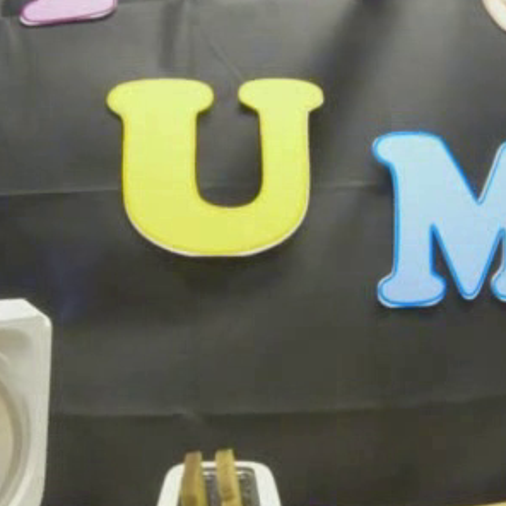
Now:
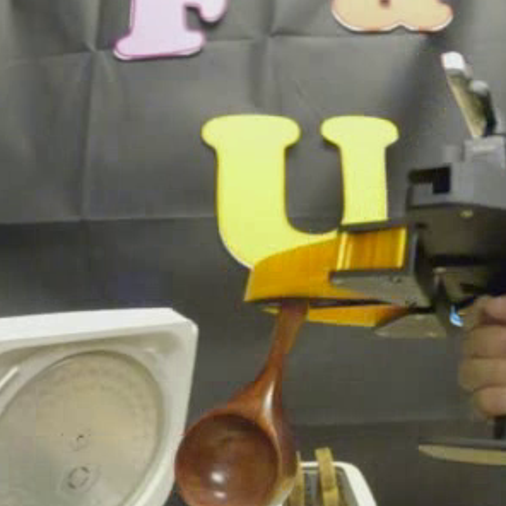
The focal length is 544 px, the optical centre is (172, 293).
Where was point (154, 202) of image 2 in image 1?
[57, 175]
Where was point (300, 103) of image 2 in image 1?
[216, 66]
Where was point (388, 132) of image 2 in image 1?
[313, 95]
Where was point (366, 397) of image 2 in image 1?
[286, 385]
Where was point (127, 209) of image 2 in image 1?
[25, 185]
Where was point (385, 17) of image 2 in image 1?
out of view
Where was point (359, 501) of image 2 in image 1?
out of view
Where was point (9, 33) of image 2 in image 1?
out of view
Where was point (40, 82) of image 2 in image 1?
out of view
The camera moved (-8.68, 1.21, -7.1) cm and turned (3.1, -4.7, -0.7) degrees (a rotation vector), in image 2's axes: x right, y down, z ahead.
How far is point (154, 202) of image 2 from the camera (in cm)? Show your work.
In image 1: (57, 175)
Lens distortion: too large to triangulate
Depth by eye: about 94.7 cm
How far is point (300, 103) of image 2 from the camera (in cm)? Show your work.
In image 1: (216, 66)
Lens distortion: too large to triangulate
Depth by eye: about 91.3 cm
